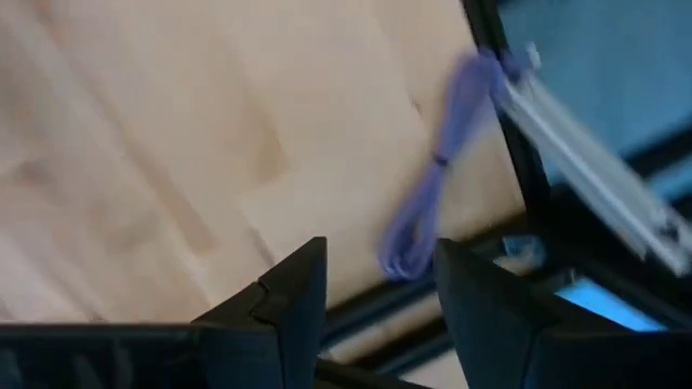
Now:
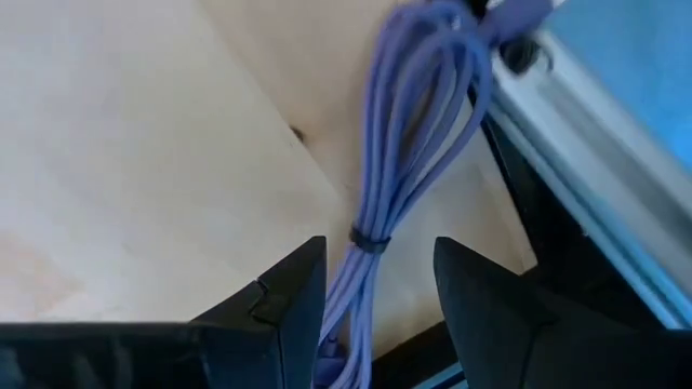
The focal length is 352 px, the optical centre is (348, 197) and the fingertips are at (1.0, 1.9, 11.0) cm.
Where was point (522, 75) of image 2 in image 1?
[522, 92]
